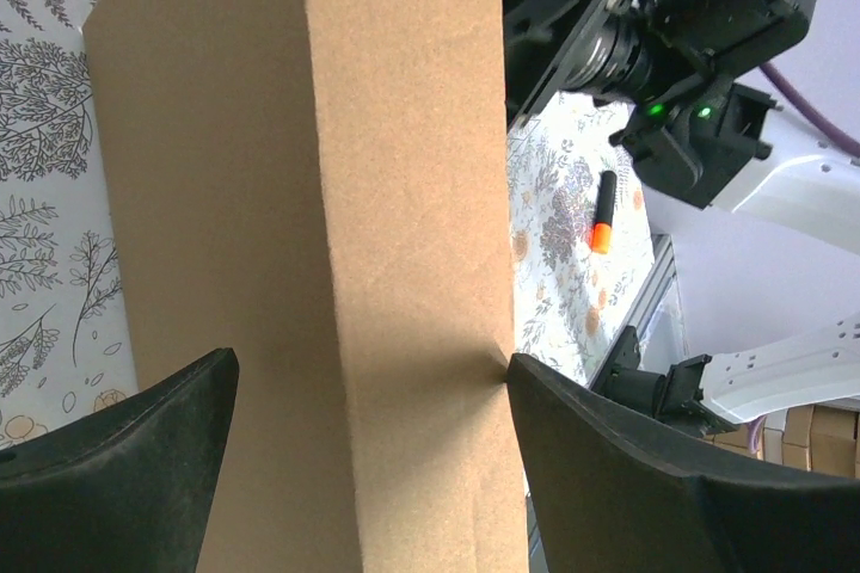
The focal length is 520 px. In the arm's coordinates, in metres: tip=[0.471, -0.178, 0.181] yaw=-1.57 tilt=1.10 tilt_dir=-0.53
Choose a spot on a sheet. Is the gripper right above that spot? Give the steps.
Sheet: at (4, 355)
Where the gripper would land: (373, 356)
Gap right in the picture ≈ -0.063 m
Gap up in the picture ≈ -0.010 m
Picture right, in the arm's axes = (cos(yaw), sin(yaw)) = (cos(-1.57), sin(-1.57)) = (0.001, -1.000)
Picture up, in the arm's axes = (-sin(yaw), cos(yaw)) = (1.000, 0.001)
Move = gap right * picture right + gap up * picture up = -0.063 * (0.001, -1.000) + (-0.010) * (1.000, 0.001) = (-0.010, 0.063) m
Goal = tip + move = (0.471, -0.178) + (-0.010, 0.063) = (0.461, -0.115) m
Distance to move = sqrt((-0.010)^2 + 0.063^2) = 0.064 m
Lined up (within 0.02 m)? 0.064 >= 0.02, so no
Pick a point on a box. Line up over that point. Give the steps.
Box: at (302, 116)
Where the gripper would land: (373, 356)
Gap right in the picture ≈ -0.038 m
Gap up in the picture ≈ 0.056 m
Picture right, in the arm's axes = (cos(yaw), sin(yaw)) = (cos(-1.57), sin(-1.57)) = (0.001, -1.000)
Picture up, in the arm's axes = (-sin(yaw), cos(yaw)) = (1.000, 0.001)
Move = gap right * picture right + gap up * picture up = -0.038 * (0.001, -1.000) + 0.056 * (1.000, 0.001) = (0.056, 0.038) m
Goal = tip + move = (0.471, -0.178) + (0.056, 0.038) = (0.527, -0.140) m
Distance to move = sqrt(0.056^2 + 0.038^2) = 0.068 m
Already lined up (within 0.02 m)? 0.068 >= 0.02, so no
